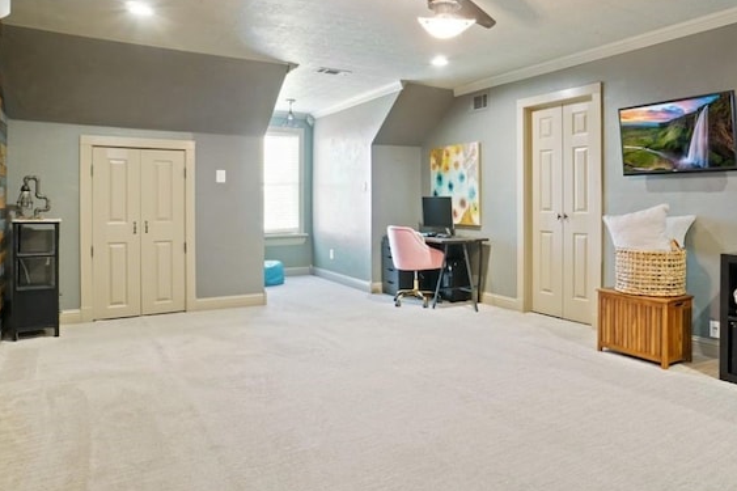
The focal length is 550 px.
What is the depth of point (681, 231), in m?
4.086
